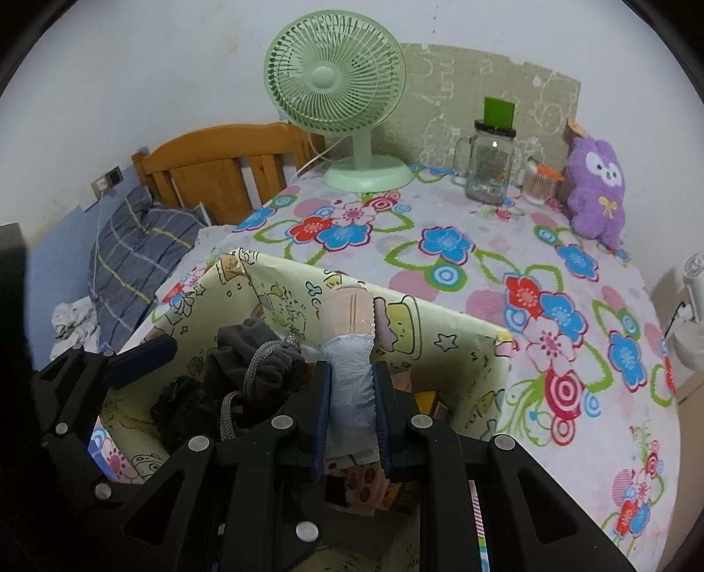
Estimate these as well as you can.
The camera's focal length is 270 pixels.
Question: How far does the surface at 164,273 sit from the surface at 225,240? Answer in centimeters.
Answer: 46 centimeters

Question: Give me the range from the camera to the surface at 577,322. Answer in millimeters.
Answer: 226 millimeters

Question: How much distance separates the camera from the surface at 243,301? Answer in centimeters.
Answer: 20 centimeters

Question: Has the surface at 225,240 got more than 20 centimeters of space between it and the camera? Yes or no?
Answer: yes

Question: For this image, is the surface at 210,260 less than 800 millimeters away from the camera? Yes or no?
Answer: yes

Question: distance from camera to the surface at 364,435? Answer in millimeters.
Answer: 105 millimeters

